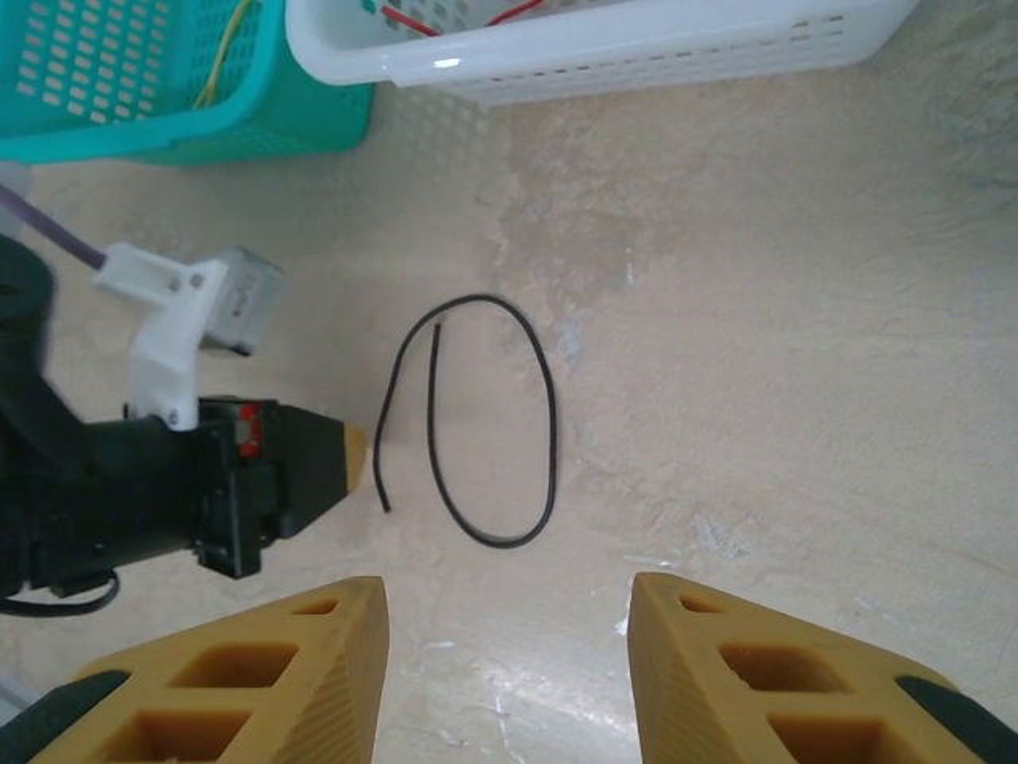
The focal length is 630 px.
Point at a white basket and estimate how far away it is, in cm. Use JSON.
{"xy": [570, 46], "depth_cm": 20.3}
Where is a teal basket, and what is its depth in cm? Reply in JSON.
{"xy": [104, 78], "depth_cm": 43.1}
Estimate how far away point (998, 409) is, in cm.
22.7
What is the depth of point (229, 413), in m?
0.243
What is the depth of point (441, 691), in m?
0.318
